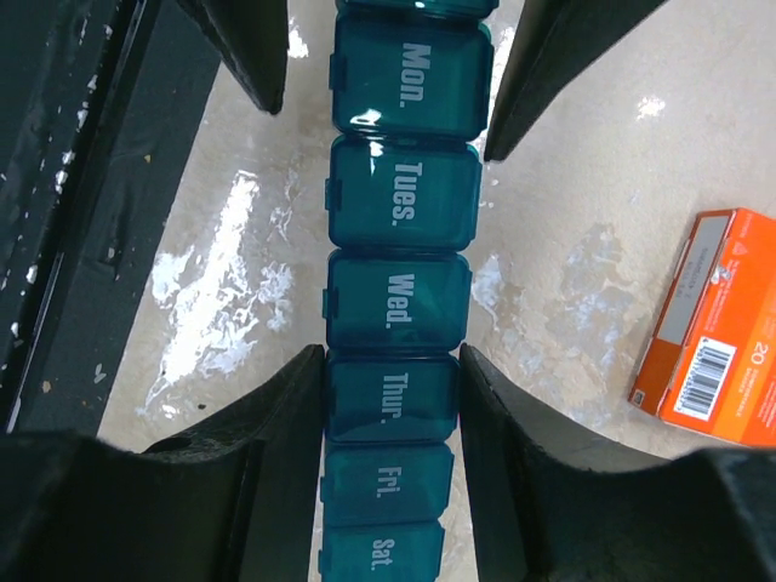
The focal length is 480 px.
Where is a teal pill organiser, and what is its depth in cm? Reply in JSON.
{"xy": [403, 194], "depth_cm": 12.5}
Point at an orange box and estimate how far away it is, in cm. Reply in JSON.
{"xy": [707, 372], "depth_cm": 20.7}
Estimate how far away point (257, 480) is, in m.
0.073
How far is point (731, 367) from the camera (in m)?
0.208
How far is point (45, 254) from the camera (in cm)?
19.3
